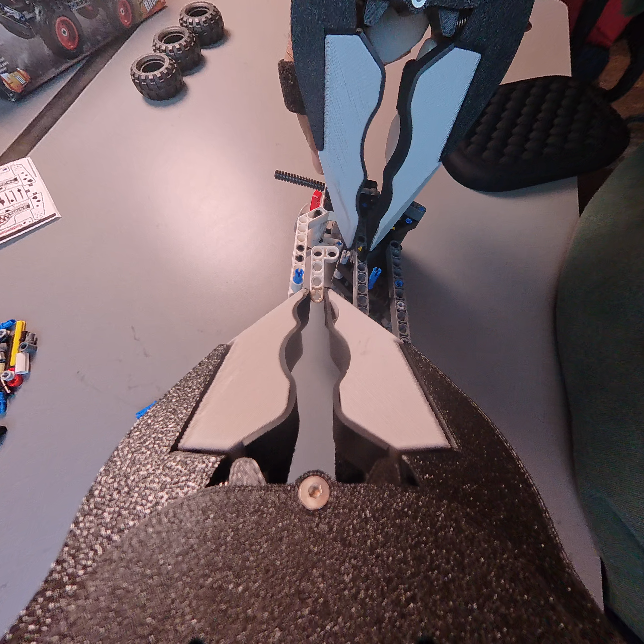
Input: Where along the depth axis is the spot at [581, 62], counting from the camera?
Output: Roughly 69 cm
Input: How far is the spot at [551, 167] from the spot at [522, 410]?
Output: Roughly 23 cm
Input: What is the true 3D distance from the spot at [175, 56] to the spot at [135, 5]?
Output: Roughly 15 cm
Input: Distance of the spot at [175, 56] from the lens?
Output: Roughly 33 cm
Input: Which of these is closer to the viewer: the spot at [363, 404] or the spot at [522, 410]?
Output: The spot at [363, 404]
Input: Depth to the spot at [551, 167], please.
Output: Roughly 25 cm
